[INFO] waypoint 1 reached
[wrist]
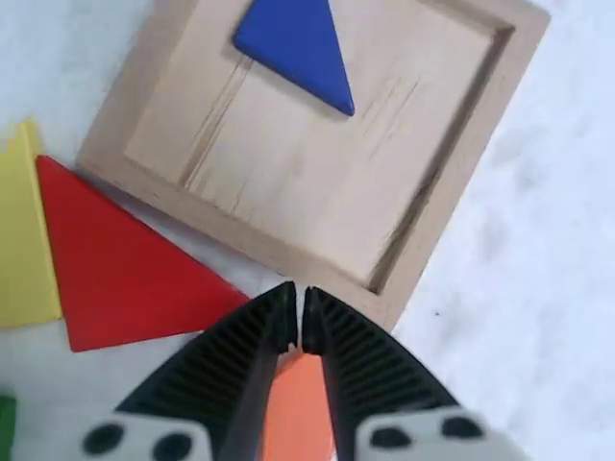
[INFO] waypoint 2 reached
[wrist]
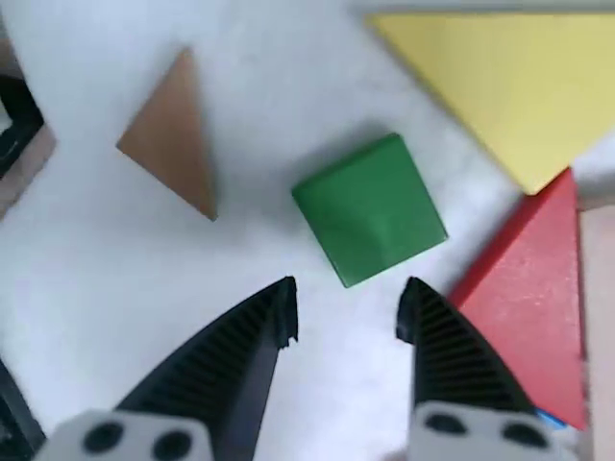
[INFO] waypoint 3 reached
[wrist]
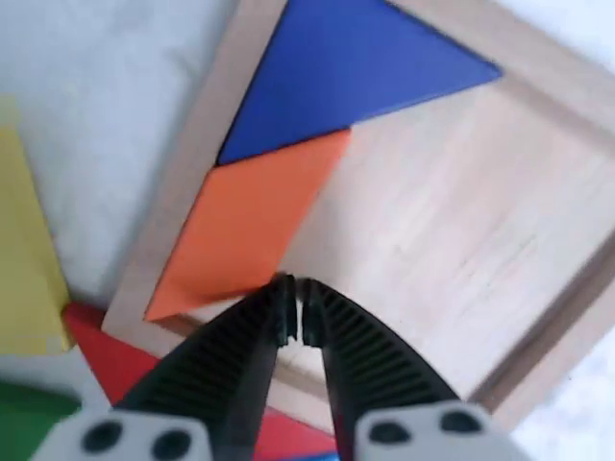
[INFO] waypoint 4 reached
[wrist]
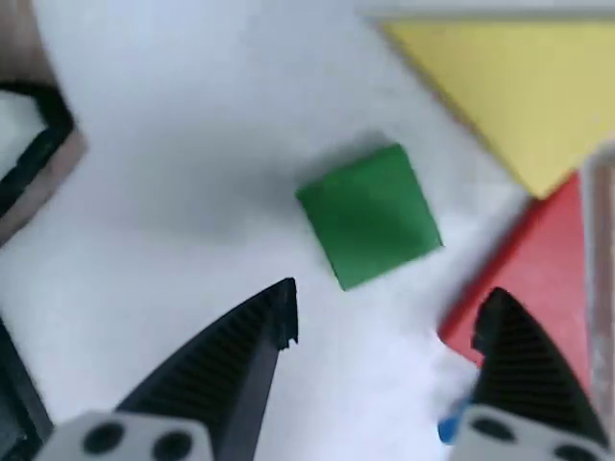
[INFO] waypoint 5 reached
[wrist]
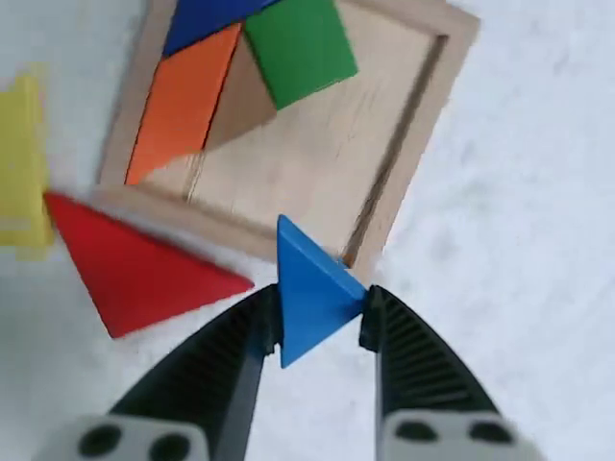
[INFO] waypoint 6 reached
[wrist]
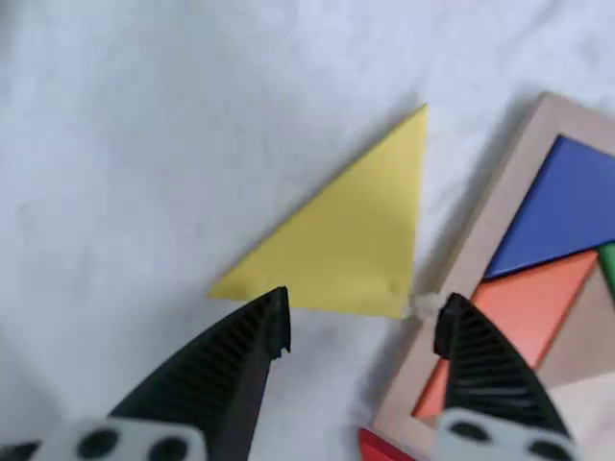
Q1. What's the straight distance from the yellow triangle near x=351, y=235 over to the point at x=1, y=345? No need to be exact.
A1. about 15cm

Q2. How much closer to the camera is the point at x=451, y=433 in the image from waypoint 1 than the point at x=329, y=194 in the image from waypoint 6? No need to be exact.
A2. 7cm

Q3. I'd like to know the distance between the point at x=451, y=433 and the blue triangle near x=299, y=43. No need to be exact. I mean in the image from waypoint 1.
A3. about 13cm

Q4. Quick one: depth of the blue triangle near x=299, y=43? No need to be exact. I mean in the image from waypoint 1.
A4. about 15cm

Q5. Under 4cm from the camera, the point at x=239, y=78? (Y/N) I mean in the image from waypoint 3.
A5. N

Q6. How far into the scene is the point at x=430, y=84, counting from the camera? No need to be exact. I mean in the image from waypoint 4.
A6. about 13cm

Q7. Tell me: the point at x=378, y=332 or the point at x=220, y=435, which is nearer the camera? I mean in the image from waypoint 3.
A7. the point at x=220, y=435

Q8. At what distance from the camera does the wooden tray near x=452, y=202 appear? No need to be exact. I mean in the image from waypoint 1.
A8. about 15cm

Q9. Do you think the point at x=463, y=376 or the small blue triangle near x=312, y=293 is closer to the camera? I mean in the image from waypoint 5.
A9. the point at x=463, y=376

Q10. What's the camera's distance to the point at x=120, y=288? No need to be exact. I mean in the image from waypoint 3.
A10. about 12cm

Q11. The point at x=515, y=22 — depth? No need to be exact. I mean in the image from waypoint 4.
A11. about 12cm

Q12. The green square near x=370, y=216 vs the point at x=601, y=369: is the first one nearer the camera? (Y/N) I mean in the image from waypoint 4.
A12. Y

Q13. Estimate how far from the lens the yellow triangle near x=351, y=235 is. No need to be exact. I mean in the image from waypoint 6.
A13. about 14cm

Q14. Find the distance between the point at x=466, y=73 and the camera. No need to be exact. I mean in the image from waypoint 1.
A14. about 15cm

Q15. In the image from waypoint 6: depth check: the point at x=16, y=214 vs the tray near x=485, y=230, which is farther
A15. the point at x=16, y=214

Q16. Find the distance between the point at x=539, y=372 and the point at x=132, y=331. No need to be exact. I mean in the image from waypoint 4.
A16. about 12cm

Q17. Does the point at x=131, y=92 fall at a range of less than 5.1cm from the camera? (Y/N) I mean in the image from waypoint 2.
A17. N

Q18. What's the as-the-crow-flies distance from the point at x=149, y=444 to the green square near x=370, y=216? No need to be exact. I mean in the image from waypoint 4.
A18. about 9cm

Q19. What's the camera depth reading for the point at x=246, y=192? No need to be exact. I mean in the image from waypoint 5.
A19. about 18cm

